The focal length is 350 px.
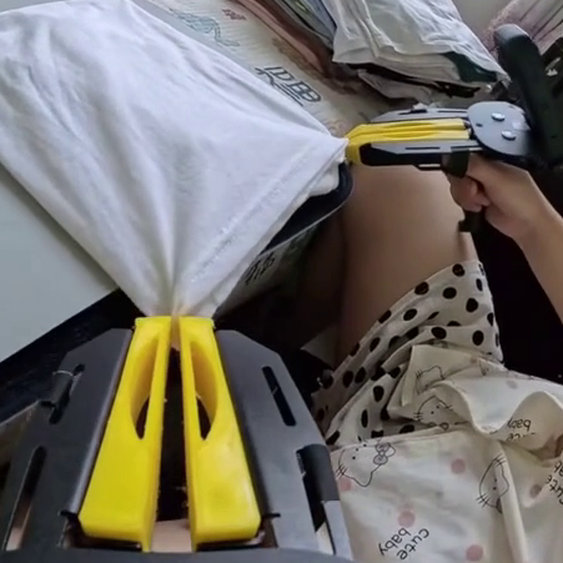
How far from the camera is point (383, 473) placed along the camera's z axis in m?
0.247

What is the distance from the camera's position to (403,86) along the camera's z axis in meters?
0.582

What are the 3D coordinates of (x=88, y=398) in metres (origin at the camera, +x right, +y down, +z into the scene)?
(-0.046, 0.029, 0.074)

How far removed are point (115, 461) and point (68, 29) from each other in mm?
354

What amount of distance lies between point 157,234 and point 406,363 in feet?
0.886

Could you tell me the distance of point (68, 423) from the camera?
0.066 m

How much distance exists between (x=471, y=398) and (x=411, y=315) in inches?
4.49

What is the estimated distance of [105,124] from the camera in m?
0.210

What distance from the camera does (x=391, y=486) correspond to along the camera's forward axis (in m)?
0.238

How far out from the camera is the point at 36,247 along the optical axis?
162 millimetres

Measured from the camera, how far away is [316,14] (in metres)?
0.548

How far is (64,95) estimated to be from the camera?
0.205 metres

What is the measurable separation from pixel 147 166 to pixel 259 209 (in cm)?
7.9

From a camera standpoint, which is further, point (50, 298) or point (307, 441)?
point (50, 298)

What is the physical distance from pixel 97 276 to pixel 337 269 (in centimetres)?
33.2

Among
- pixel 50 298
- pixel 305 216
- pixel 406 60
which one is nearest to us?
pixel 50 298

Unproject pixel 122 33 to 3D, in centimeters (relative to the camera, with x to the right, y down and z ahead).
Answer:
(-13.7, -25.5, 27.9)

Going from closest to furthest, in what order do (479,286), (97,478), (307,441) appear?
1. (97,478)
2. (307,441)
3. (479,286)

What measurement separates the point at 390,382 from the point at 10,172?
0.363 meters

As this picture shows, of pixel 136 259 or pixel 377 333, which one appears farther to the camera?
pixel 377 333

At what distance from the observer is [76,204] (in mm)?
180

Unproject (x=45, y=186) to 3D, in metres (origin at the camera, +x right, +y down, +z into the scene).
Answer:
(-0.139, -0.062, 0.176)
